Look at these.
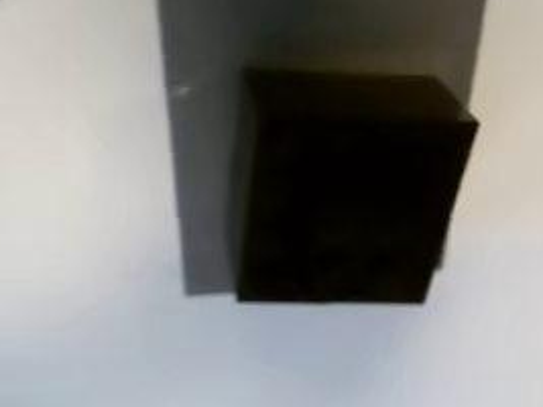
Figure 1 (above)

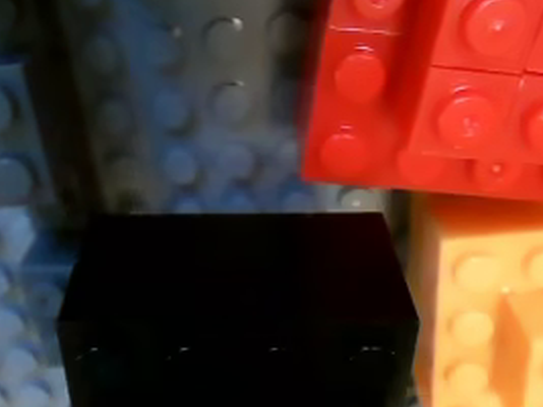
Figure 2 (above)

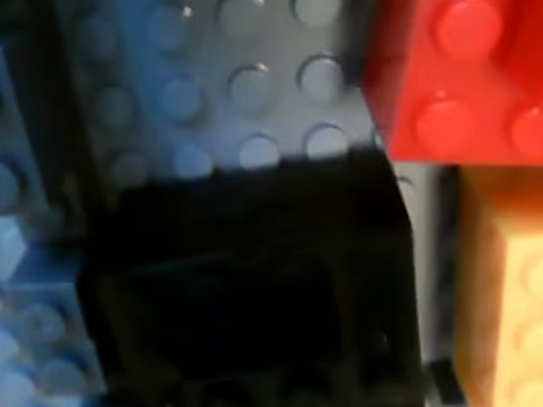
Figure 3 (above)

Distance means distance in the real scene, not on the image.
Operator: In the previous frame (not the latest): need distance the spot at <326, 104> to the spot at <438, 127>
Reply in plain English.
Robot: Straight-line distance, the spot at <326, 104> to the spot at <438, 127>: 1.4cm.
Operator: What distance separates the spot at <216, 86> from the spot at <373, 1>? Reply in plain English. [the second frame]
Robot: The segment joining the spot at <216, 86> and the spot at <373, 1> has a length of 3.0cm.
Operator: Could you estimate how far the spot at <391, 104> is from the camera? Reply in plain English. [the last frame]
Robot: As far as I can tell, the spot at <391, 104> is 6.8cm from the camera.
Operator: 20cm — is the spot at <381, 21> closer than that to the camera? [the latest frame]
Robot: Yes
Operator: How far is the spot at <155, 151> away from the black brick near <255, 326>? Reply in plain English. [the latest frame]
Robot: The vector from the spot at <155, 151> to the black brick near <255, 326> has a length of 2.4cm.
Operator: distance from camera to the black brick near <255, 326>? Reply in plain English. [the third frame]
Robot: The range from the camera to the black brick near <255, 326> is 8.0cm.
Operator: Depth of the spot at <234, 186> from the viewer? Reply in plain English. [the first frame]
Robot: The distance between the camera and the spot at <234, 186> comes out to 11.9cm.
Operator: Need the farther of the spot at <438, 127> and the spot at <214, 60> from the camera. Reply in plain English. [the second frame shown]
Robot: Measured from the camera, the farther of the spot at <438, 127> and the spot at <214, 60> is the spot at <214, 60>.
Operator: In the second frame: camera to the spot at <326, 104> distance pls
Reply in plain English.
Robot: Seen from the camera, the spot at <326, 104> lies at a depth of 7.7cm.
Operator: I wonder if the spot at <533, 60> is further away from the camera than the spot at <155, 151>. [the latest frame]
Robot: No
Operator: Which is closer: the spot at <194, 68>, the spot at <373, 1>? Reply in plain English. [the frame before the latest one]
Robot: Of the spot at <194, 68> and the spot at <373, 1>, nearest the camera position is the spot at <373, 1>.
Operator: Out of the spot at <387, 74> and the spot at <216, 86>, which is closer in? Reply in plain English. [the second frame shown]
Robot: Checking the spot at <387, 74> against the spot at <216, 86>, the one with less depth is the spot at <387, 74>.
